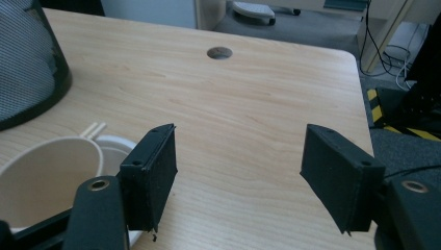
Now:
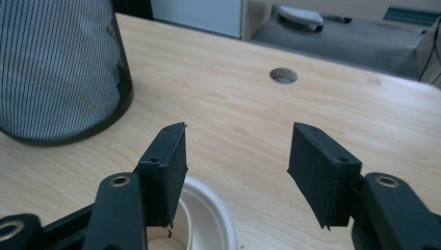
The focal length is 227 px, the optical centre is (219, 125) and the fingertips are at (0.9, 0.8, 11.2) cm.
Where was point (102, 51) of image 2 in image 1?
[26, 35]
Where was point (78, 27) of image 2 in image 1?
out of view
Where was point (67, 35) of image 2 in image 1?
out of view
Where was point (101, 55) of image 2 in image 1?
[26, 39]
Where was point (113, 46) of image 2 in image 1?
[41, 31]
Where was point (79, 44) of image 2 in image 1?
out of view
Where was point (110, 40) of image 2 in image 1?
[35, 23]
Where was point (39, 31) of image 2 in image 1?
out of view
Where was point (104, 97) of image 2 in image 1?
[36, 82]
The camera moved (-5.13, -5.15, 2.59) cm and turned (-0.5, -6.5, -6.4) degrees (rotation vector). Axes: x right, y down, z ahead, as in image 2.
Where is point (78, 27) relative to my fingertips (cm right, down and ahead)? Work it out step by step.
Same point in image 1: out of view, so can't triangulate
Depth by eye ≈ 24.4 cm
Right of the camera ≈ -15.4 cm
Down from the camera ≈ -10.7 cm
Offset = (right, down, depth) − fingertips = (-15.4, -10.7, 24.4) − (0.9, 0.8, 11.2) = (-16.3, -11.5, 13.2) cm
Would closing now pinch that exact spot? no
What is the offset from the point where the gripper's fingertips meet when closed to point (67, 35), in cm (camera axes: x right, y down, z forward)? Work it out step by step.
Same point in image 1: out of view, so can't triangulate
Depth by eye ≈ 23.9 cm
Right of the camera ≈ -16.3 cm
Down from the camera ≈ -9.6 cm
Offset = (right, down, depth) − fingertips = (-16.3, -9.6, 23.9) − (0.9, 0.8, 11.2) = (-17.2, -10.4, 12.7) cm
Would closing now pinch that exact spot? no
